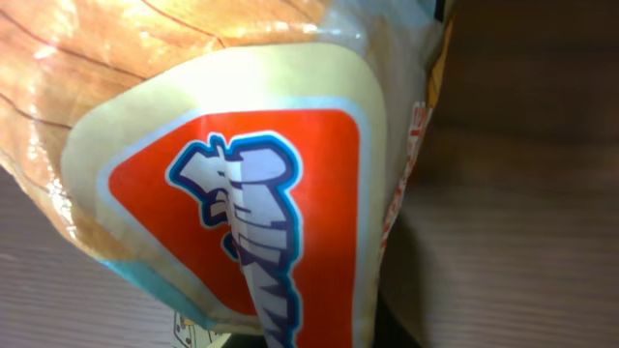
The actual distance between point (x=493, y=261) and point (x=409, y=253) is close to 3.1 centimeters.
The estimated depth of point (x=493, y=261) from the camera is 11.6 centimeters.
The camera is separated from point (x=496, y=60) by 10.3 centimeters.
